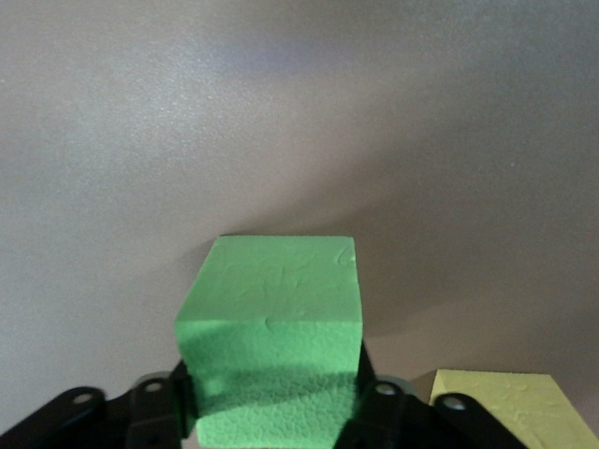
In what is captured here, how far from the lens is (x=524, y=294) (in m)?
0.175

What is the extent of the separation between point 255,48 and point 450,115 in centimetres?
8.0

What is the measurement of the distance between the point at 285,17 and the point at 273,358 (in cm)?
12.0

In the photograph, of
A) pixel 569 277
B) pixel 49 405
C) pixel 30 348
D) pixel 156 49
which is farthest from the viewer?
pixel 30 348

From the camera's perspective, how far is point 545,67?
0.440ft

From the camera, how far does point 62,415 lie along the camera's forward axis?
0.097 meters

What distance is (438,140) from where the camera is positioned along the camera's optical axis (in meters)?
0.146

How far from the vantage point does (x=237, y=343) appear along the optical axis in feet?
0.387

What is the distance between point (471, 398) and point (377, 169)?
0.090 metres

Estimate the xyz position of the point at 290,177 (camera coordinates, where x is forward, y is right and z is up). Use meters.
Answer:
(0.154, -0.005, 0.022)

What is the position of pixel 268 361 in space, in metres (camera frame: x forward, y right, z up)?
(0.121, -0.011, -0.044)

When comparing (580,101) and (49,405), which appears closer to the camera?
(49,405)

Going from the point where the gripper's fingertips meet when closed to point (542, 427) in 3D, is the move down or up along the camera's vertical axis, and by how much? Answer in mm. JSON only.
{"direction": "down", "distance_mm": 29}

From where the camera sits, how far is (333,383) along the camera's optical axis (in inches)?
4.88

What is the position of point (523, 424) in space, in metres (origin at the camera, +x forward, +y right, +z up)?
(0.165, 0.102, -0.090)

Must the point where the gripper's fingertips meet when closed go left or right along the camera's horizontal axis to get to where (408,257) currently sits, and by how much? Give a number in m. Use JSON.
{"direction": "right", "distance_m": 0.060}

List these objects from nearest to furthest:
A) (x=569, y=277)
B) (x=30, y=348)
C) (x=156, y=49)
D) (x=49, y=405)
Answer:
1. (x=49, y=405)
2. (x=156, y=49)
3. (x=569, y=277)
4. (x=30, y=348)

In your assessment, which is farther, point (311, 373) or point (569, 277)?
point (569, 277)

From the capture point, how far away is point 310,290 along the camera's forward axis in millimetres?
129

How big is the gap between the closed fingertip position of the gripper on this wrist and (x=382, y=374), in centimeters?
6.8

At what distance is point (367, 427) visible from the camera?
0.292 feet

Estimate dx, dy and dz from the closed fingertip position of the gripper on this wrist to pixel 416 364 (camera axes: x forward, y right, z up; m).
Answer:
(0.031, 0.072, -0.011)

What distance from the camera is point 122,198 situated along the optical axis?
160 millimetres

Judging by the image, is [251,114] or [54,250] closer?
[251,114]

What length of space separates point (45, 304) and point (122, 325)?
0.039 meters

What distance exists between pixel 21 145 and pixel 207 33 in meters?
0.093

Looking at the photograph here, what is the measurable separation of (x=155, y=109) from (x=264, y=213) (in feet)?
0.199
